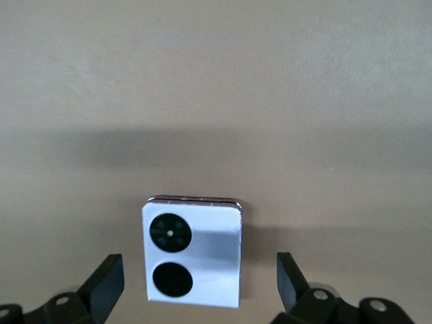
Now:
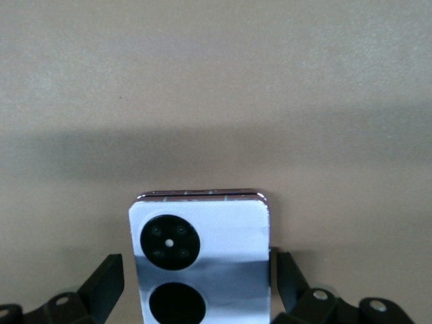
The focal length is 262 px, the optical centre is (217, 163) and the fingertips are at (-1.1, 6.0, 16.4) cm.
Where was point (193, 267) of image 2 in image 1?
[185, 252]
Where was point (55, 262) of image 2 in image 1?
[77, 232]
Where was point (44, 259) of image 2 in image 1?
[69, 229]
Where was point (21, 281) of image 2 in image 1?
[50, 245]
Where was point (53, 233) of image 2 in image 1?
[78, 211]
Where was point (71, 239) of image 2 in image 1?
[92, 217]
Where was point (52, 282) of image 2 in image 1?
[74, 248]
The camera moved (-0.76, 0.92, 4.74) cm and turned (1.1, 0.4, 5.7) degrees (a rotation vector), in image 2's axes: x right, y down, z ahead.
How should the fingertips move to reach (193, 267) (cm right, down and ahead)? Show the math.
In image 1: (185, 252)
Lens distortion: small
Corrected for the turn = (185, 252) rotated by (-1.1, -0.4, -5.7) degrees = (192, 261)
Disparity in y = 261 - 267 = -6 px, too small to triangulate
Depth ≈ 13.0 cm
Right of the camera = (x - centre x) · depth / focal length = (193 - 217) · 13.0 / 262 = -1.2 cm
Down from the camera = (y - centre y) · depth / focal length = (267 - 163) · 13.0 / 262 = 5.2 cm
From the fingertips = (right, down, depth) - fingertips = (-1.2, 5.2, 13.0) - (-1.1, 6.0, 16.4) = (-0.1, -0.8, -3.4) cm
Between the fingers? maybe
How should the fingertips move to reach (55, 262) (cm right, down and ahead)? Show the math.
In image 1: (77, 232)
Lens distortion: small
Corrected for the turn = (77, 232) rotated by (-1.1, -0.4, -5.7) degrees = (82, 251)
Disparity in x = 82 - 55 = 27 px
Pixels from centre = 82 - 217 = -135 px
Depth = (focal length · move right - pixels from centre · move ahead) / disparity = (262 · (-0.76) - (-135) · 4.74) / 27 = (-199.12 - (-639.9)) / 27 = 440.78 / 27 = 16.3 cm
Right of the camera ≈ -10.3 cm
Down from the camera ≈ 6.3 cm
From the fingertips = (right, down, depth) - fingertips = (-10.3, 6.3, 16.3) - (-1.1, 6.0, 16.4) = (-9.2, 0.3, -0.1) cm
Between the fingers? no
